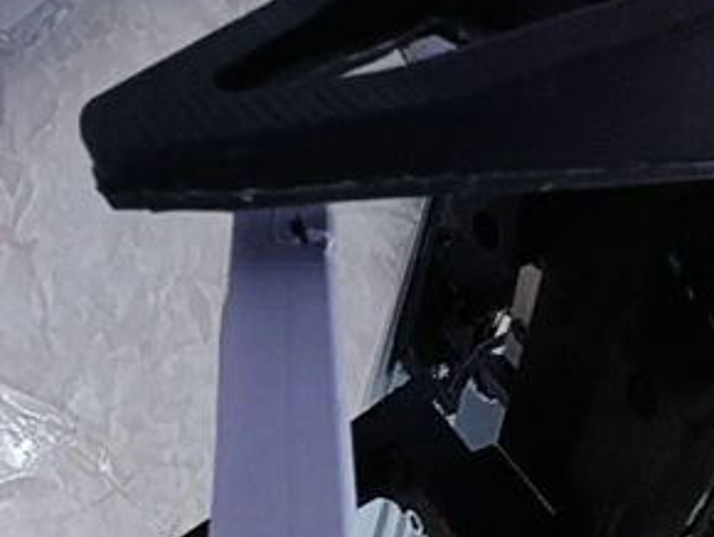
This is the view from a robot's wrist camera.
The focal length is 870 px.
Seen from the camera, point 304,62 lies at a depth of 10.2 cm.
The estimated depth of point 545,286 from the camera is 15.8 cm.
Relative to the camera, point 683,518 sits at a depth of 14.4 cm.
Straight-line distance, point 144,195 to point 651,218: 8.2 cm.
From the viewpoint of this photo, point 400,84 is 8.5 cm away.
